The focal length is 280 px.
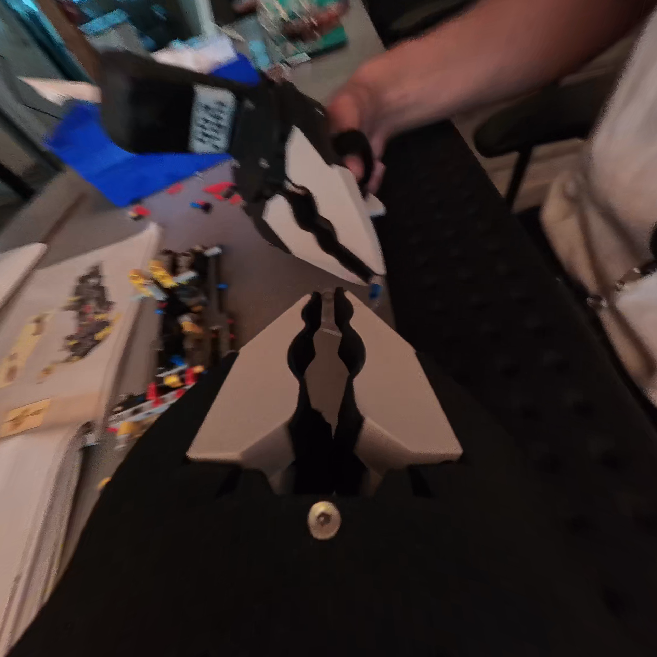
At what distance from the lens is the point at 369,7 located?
3.224ft

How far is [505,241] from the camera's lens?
0.19m

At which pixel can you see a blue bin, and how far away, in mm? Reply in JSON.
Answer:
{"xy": [106, 160], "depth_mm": 378}

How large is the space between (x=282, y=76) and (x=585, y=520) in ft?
2.73

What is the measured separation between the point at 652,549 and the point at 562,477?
30 millimetres

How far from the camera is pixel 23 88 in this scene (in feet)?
11.41

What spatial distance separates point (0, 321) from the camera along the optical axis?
0.34 meters

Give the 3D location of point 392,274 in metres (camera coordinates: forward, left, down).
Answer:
(0.205, -0.048, -0.040)

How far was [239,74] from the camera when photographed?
355 millimetres

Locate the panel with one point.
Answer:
(327, 312)

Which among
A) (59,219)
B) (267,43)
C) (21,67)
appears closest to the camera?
(59,219)

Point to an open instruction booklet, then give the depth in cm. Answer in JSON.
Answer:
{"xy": [71, 320], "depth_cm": 29.8}

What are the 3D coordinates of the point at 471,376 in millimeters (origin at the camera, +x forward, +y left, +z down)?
(148, -77, 26)

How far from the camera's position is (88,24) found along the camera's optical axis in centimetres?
349.7

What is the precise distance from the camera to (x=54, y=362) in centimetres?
26.4

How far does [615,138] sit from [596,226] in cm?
5.6

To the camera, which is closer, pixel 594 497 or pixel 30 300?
pixel 594 497

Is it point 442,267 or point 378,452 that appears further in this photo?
point 442,267

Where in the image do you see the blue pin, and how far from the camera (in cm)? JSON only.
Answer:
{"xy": [373, 290], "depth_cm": 16.6}

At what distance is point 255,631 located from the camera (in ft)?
0.12

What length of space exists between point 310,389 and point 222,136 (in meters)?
0.19
